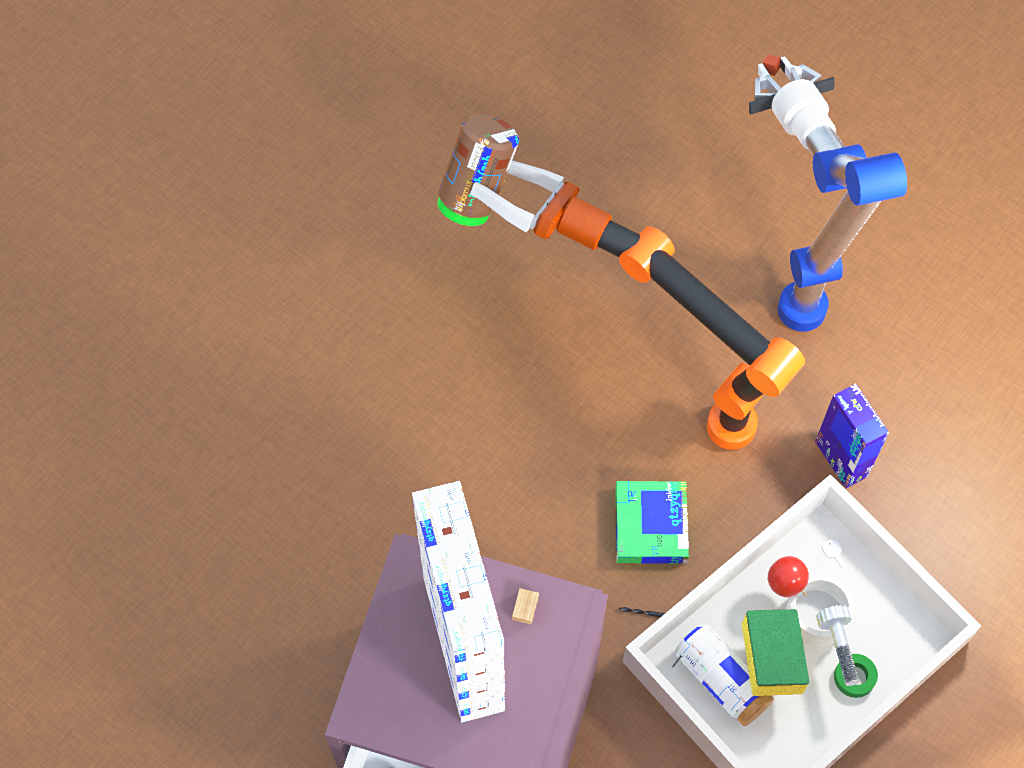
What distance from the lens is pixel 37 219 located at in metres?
2.886

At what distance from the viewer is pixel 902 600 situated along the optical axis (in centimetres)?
261.5

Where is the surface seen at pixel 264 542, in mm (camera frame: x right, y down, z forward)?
(-365, 234, 2655)

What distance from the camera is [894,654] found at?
8.466 ft

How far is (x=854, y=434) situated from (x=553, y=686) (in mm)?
624

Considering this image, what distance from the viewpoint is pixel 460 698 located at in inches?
83.09

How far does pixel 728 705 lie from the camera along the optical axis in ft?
8.215

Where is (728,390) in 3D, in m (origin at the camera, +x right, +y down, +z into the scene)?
(0.311, 0.009, 2.583)

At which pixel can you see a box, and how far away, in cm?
(651, 522), 263.5 cm

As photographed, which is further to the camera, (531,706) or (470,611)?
(531,706)

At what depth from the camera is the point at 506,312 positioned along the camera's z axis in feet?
9.236

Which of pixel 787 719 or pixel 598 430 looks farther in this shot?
pixel 598 430

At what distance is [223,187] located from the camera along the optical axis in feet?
9.549

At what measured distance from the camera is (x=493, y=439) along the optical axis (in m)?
2.725

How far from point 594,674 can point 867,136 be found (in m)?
1.018

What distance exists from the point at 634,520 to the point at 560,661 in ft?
1.426

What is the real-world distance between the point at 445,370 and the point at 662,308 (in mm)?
355

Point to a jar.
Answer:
(722, 673)

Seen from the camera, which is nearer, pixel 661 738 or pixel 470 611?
pixel 470 611
